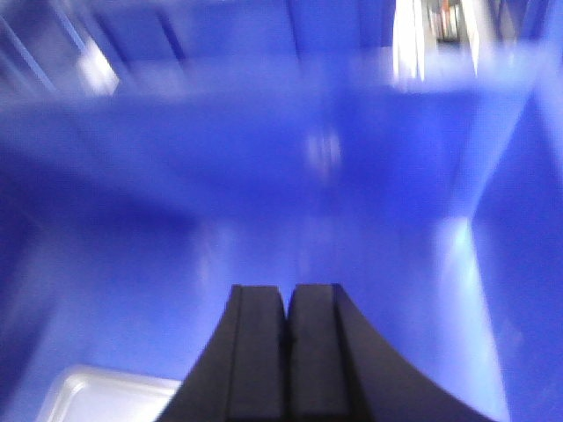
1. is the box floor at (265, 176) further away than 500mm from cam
No.
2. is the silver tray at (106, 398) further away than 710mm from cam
No.
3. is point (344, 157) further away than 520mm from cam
No.
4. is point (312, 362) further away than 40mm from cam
Yes.
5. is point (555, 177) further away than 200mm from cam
Yes.
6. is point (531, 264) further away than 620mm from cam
No.
